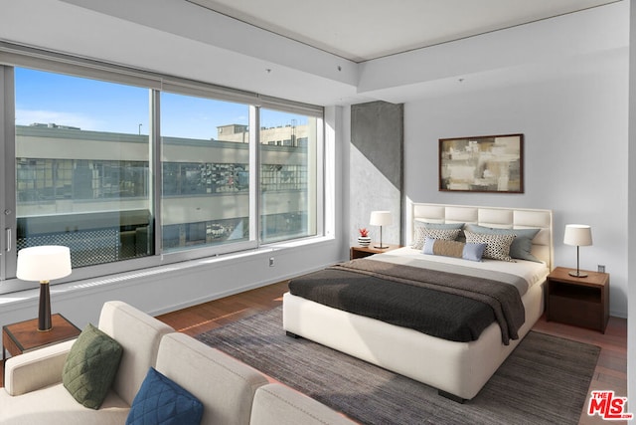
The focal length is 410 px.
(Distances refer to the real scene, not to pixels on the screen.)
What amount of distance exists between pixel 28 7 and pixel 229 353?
284 centimetres

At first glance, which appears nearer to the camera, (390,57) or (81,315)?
(81,315)

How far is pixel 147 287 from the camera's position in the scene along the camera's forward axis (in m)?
4.09

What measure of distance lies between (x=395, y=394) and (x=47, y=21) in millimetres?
3530

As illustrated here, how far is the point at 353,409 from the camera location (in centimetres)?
256

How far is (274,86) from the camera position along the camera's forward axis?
488 cm

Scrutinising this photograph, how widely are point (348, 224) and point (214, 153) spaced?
2506 mm

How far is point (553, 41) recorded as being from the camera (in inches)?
142

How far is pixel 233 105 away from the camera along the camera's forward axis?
5145 mm

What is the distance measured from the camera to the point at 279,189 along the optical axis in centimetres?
588

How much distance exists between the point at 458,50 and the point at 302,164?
9.38 feet

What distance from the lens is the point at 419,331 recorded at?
2.81 metres

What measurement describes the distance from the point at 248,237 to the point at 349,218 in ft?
5.77

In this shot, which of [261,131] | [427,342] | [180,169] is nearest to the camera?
[427,342]

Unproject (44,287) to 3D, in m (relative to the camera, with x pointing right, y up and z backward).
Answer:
(-1.80, -0.49, -2.67)

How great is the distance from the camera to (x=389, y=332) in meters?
2.96

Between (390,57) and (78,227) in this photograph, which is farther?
(390,57)

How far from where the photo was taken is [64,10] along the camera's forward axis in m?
2.68

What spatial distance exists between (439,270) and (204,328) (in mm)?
2323

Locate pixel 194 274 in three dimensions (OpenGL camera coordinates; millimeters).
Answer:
(-1371, -683, -4496)

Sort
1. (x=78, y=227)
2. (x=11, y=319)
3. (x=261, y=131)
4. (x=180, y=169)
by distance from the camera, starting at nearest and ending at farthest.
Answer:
(x=11, y=319) → (x=78, y=227) → (x=180, y=169) → (x=261, y=131)

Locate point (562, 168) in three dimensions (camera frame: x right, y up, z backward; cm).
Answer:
(261, 47, -432)
